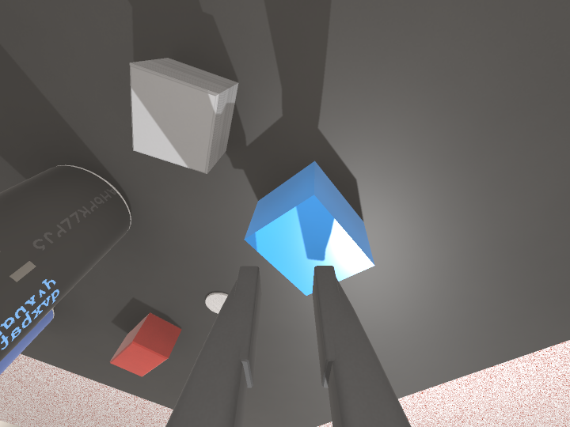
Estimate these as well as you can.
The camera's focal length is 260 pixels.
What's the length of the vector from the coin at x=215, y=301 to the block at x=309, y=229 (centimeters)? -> Approximately 13 cm.
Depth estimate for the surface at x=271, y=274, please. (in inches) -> That's 7 in.
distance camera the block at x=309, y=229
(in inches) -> 4 in or so.
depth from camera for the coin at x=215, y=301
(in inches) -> It's 8 in away.
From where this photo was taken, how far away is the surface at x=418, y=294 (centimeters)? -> The camera is 18 cm from the surface at x=418, y=294.
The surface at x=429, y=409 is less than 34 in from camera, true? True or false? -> false
